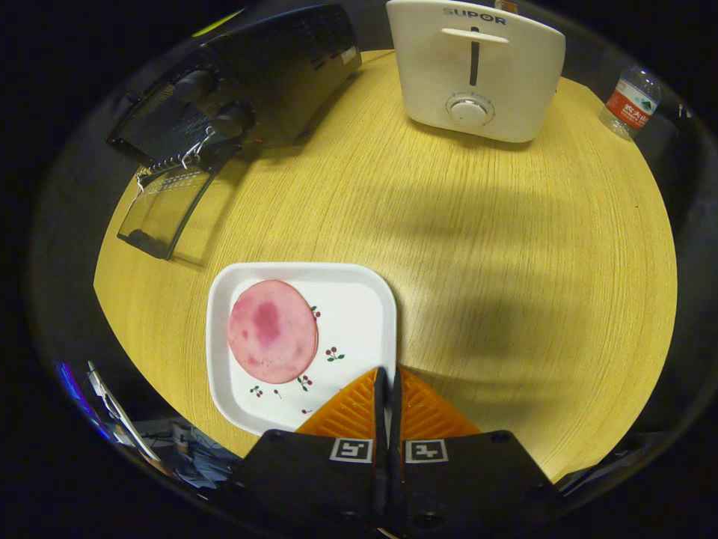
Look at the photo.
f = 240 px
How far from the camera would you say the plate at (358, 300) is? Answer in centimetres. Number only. 15.7
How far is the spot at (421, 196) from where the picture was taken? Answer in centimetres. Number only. 16.0
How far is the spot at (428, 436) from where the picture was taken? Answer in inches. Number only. 2.8
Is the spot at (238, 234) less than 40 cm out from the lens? Yes.
